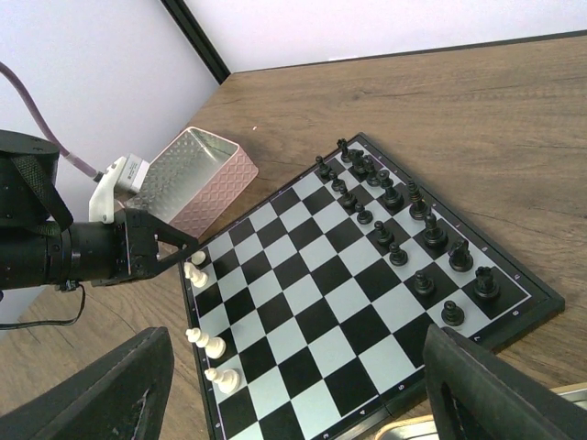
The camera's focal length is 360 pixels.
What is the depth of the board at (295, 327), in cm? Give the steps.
True size ≈ 28.1 cm
Endpoints: (201, 389), (465, 218)
Size in pixels = √((465 - 201)² + (389 - 218)²) = 315 px
Distance from the camera = focal length × true size / size in pixels = 360 × 28.1 / 315 = 32.1 cm
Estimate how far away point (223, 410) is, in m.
0.30
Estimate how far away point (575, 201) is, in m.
0.29
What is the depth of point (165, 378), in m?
0.09
